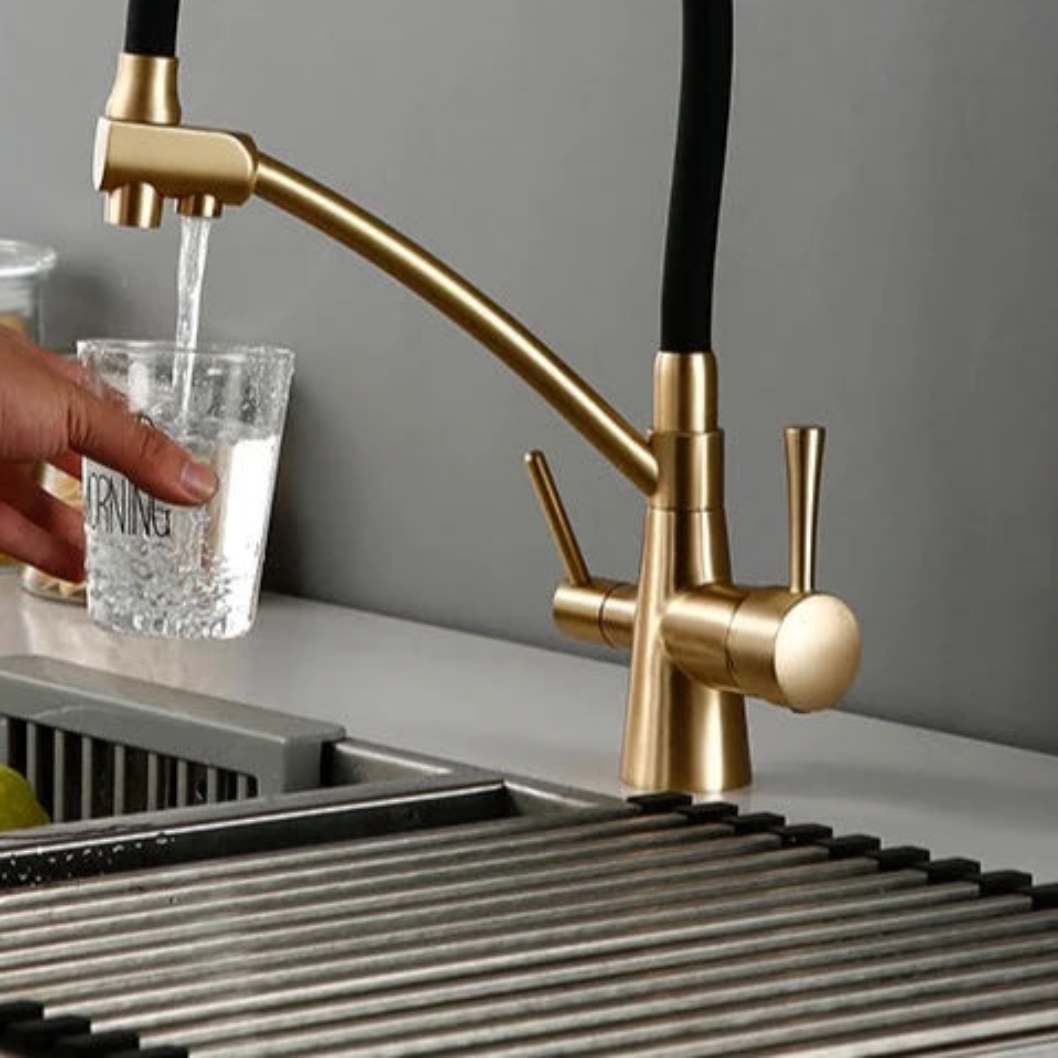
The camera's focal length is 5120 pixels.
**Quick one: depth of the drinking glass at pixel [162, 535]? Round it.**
Around 210 cm.

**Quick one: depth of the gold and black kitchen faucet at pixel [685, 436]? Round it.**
Around 206 cm.

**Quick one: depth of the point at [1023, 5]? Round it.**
Around 218 cm.

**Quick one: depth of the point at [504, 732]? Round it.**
Around 219 cm.

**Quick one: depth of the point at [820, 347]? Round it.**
Around 227 cm.

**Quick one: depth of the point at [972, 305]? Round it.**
Around 220 cm.

